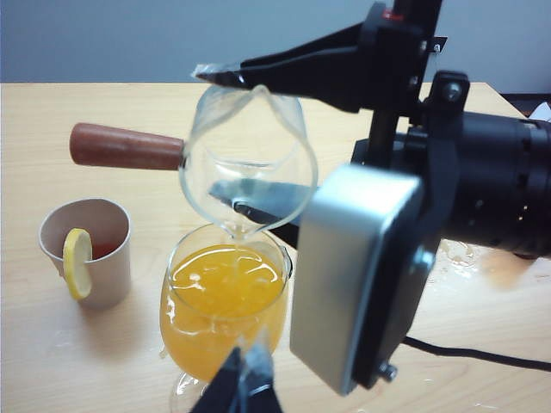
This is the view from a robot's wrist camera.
Of point x=433, y=343 and point x=360, y=306, the more remote from the camera is point x=433, y=343.
The direct distance between point x=433, y=343 and point x=510, y=240 works out to 30.3 centimetres.
The depth at point x=447, y=266 is 49.9 centimetres.
The depth at point x=205, y=368 is 21.9 centimetres.
From the viewpoint of this photo, point x=510, y=240 is 15.7 centimetres away.
